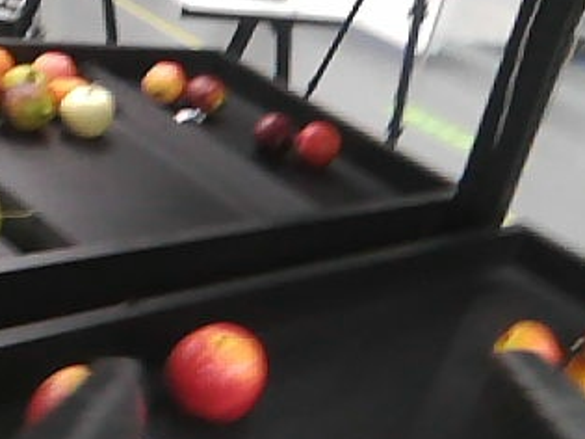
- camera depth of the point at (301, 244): 49.9 in.
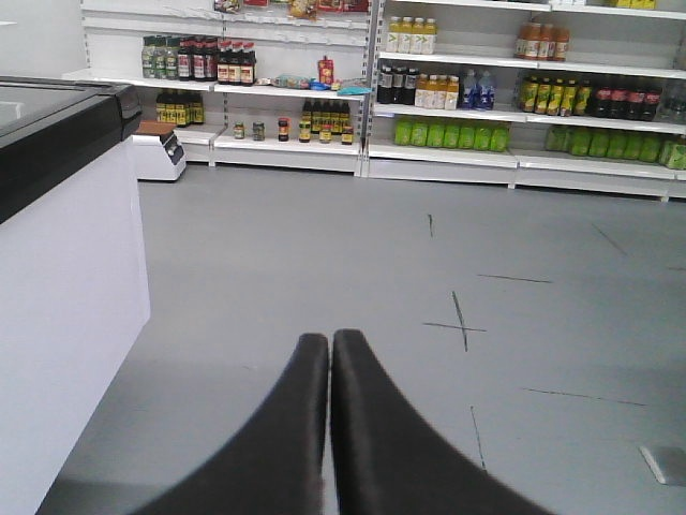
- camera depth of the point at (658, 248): 100.8 in.
